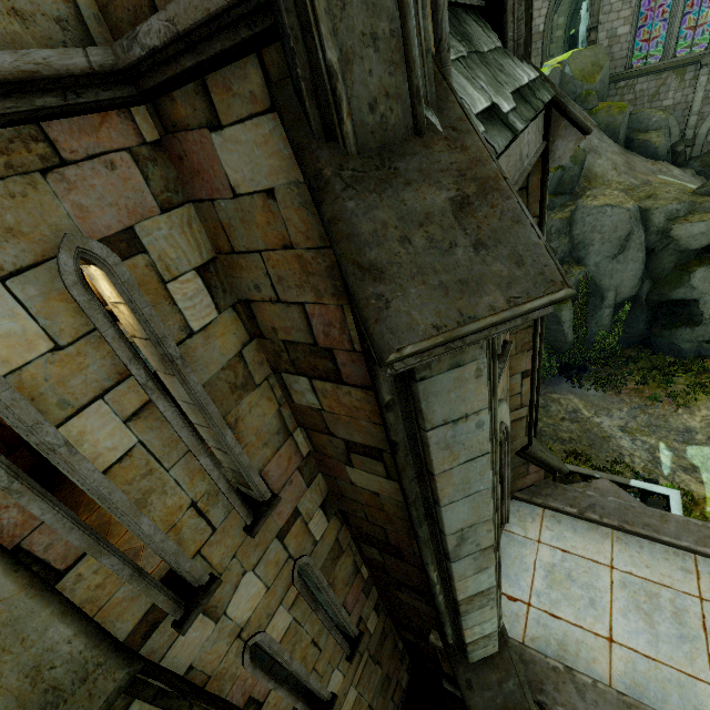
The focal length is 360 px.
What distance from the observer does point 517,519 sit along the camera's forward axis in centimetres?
818

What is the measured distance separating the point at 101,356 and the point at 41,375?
34cm

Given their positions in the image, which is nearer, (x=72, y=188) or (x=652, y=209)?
(x=72, y=188)

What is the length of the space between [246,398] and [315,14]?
118 inches

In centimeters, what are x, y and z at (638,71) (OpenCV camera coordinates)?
(1846, -1846, 2312)

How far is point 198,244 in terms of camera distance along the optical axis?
9.78 feet

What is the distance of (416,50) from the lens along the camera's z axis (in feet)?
5.29

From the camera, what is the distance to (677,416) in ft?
52.6

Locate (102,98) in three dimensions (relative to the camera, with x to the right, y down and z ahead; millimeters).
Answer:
(-1605, -1633, 2258)

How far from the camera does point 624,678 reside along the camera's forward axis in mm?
5797

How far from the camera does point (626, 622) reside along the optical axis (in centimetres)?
633

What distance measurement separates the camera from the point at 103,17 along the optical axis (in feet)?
7.38

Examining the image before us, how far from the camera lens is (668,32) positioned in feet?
72.1

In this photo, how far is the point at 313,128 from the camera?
1763mm

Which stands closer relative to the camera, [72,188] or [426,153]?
[426,153]

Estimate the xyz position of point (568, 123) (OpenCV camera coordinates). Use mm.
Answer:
(2606, -2823, 4332)

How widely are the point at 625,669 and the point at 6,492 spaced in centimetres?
873

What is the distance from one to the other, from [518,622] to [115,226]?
8.69m

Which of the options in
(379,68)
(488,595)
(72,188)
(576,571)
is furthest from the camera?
(576,571)

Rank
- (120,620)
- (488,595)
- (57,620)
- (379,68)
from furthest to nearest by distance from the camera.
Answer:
(488,595) → (120,620) → (57,620) → (379,68)

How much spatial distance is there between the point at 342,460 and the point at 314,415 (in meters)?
0.77

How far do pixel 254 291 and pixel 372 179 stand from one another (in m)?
1.78

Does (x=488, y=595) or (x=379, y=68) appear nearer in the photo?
(x=379, y=68)
